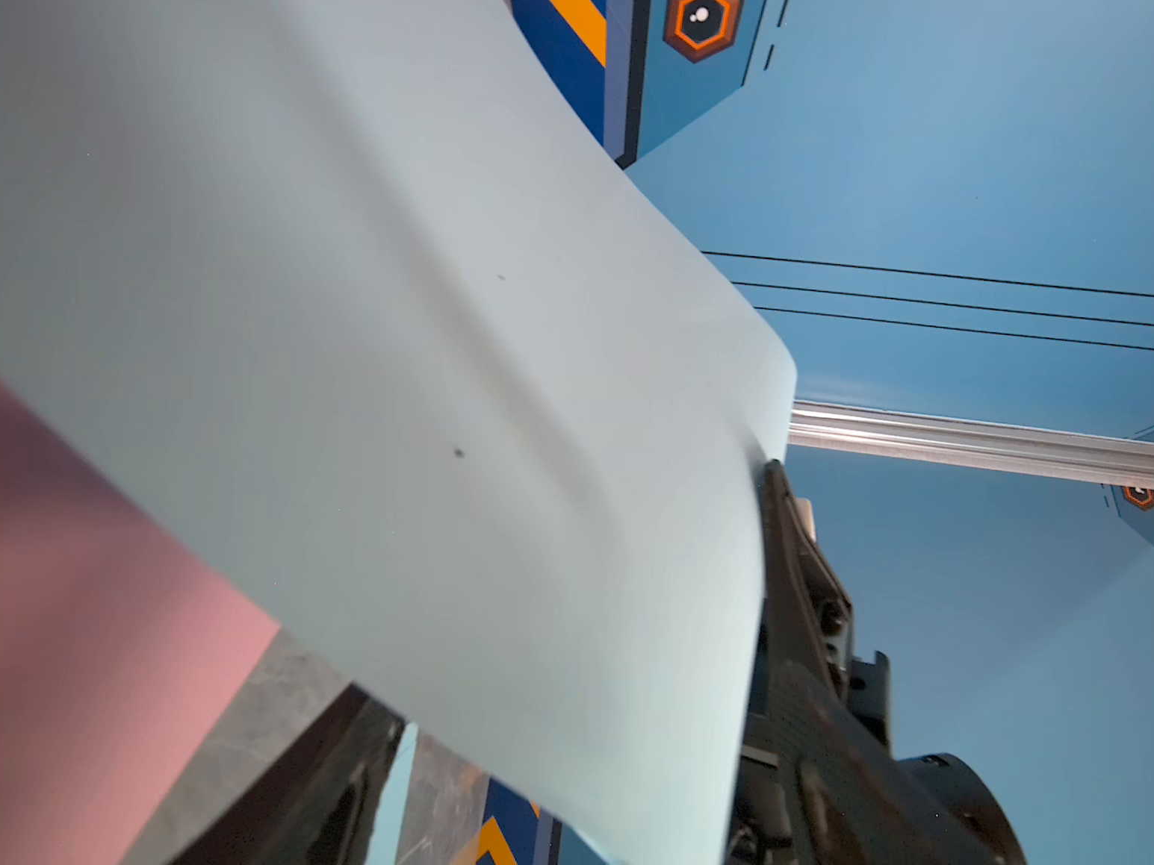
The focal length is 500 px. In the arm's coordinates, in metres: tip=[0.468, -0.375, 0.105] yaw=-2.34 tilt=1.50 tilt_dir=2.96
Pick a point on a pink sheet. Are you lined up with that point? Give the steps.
Pink sheet: pixel (75, 648)
Where the gripper would land, going straight down: (146, 633)
Gap right in the picture ~ 0.002 m
Gap up in the picture ~ 0.013 m (measured in the arm's xy plane; from this camera angle, the point appears below the landing spot)
Picture right, in the arm's axes = (cos(yaw), sin(yaw)) = (cos(-2.34), sin(-2.34)) = (-0.696, -0.718)
Picture up, in the arm's axes = (-sin(yaw), cos(yaw)) = (0.718, -0.696)
Move = gap right * picture right + gap up * picture up = 0.002 * (-0.696, -0.718) + 0.013 * (0.718, -0.696) = (0.008, -0.010) m
Goal = tip + move = (0.468, -0.375) + (0.008, -0.010) = (0.476, -0.385) m
Length of the move = sqrt(0.008**2 + (-0.010)**2) = 0.013 m
Lined up (within 0.02 m)? 0.013 < 0.02, so yes
